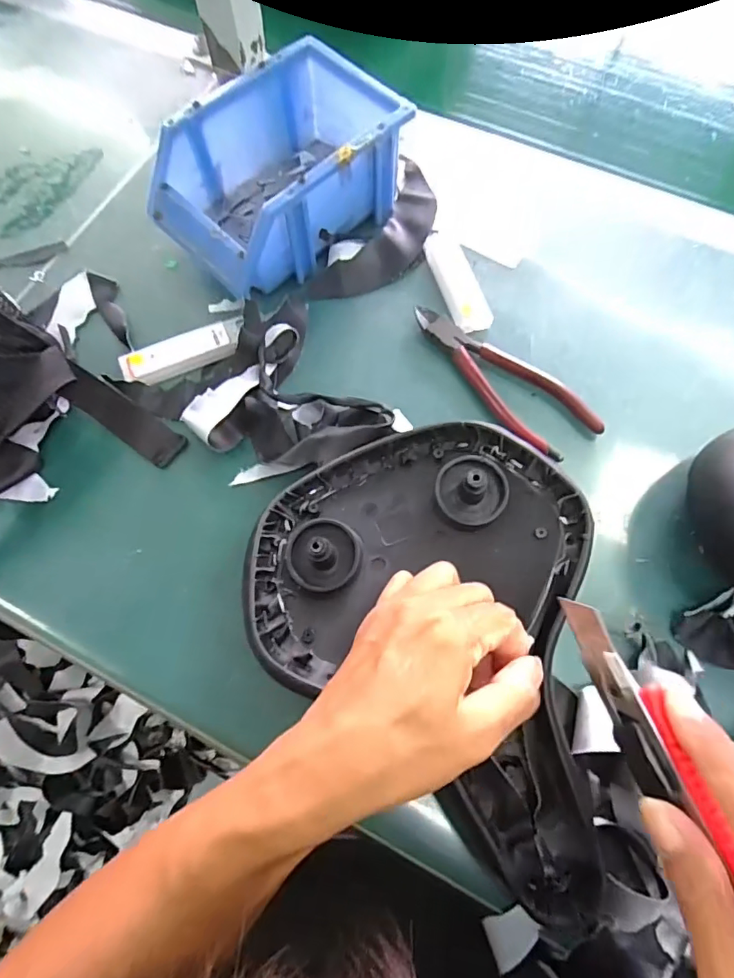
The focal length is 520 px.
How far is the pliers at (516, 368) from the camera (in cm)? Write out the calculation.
Opposite edges: (415, 310), (602, 434)
Physical size across the view ≈ 16.4 cm
Apparent size = √((602 - 415)² + (434 - 310)²) = 224 px
Distance = focal length · physical size / apparent size = 520 · 16.4 / 224 = 38.1 cm
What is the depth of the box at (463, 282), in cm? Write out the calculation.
Opposite edges: (433, 231), (480, 332)
Physical size across the view ≈ 8.6 cm
Apparent size = √((480 - 433)² + (332 - 231)²) = 111 px
Distance = focal length · physical size / apparent size = 520 · 8.6 / 111 = 40.3 cm
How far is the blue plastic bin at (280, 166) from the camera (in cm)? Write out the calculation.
Opposite edges: (175, 242), (392, 90)
Physical size across the view ≈ 20.4 cm
Apparent size = √((392 - 175)² + (242 - 90)²) = 265 px
Distance = focal length · physical size / apparent size = 520 · 20.4 / 265 = 40.0 cm
